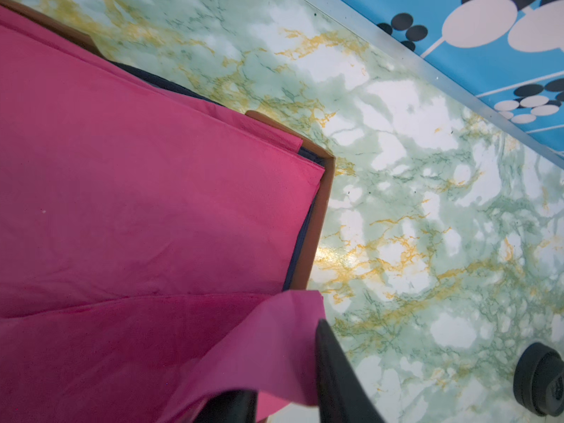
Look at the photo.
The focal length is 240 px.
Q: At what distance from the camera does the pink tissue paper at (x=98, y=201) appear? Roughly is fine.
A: Around 0.13 metres
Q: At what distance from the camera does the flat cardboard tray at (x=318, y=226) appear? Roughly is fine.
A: Around 0.16 metres
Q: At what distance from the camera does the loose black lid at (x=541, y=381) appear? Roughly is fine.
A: Around 0.33 metres
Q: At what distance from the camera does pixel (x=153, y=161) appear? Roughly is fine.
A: Around 0.13 metres
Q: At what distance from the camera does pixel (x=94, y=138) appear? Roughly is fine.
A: Around 0.12 metres
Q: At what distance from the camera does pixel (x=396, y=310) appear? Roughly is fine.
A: Around 0.26 metres
